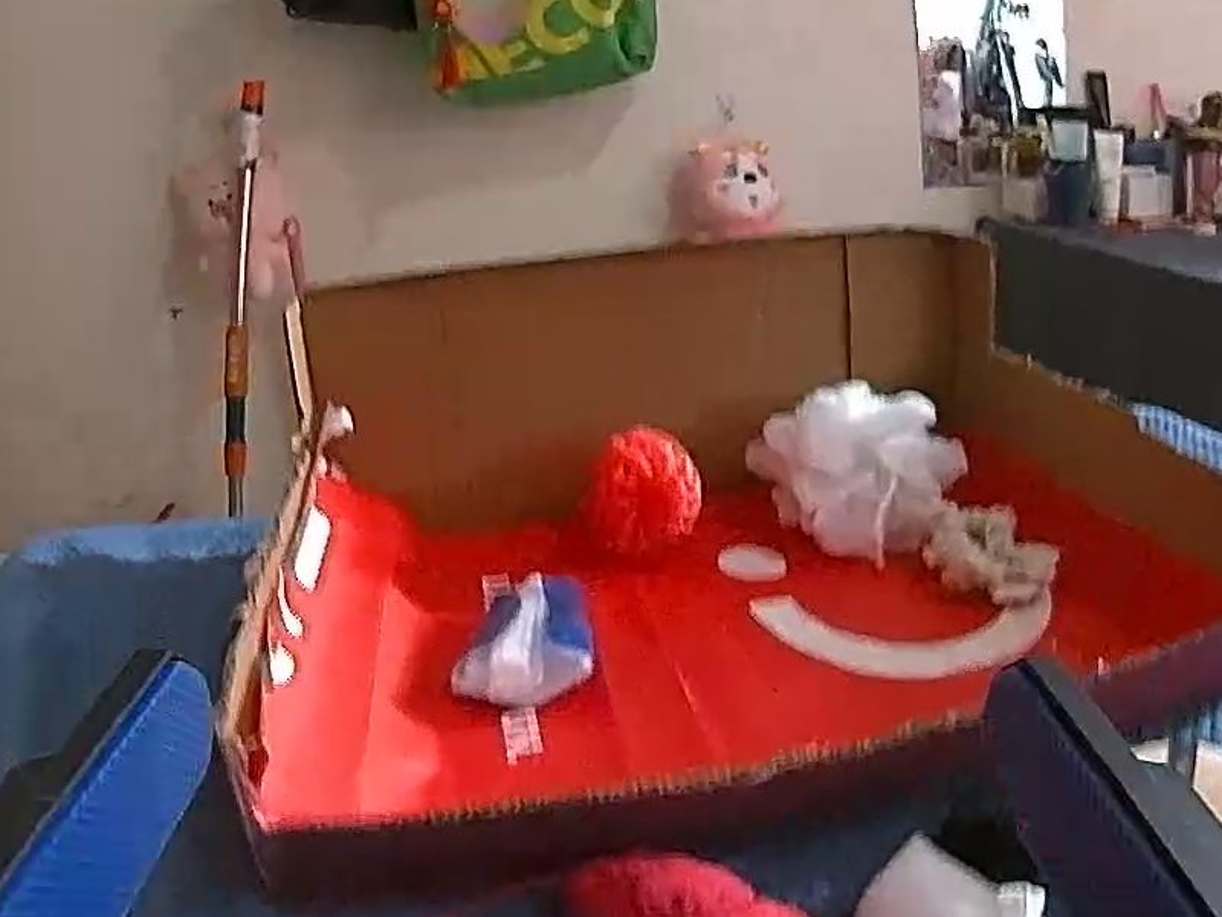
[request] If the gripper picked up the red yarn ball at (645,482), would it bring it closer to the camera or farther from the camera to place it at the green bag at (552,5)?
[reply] Farther.
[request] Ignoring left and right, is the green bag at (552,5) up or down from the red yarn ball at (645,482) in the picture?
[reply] Up.
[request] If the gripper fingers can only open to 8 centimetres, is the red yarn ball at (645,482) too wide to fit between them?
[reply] No.
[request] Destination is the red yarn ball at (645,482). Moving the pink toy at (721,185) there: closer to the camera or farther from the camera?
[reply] Closer.
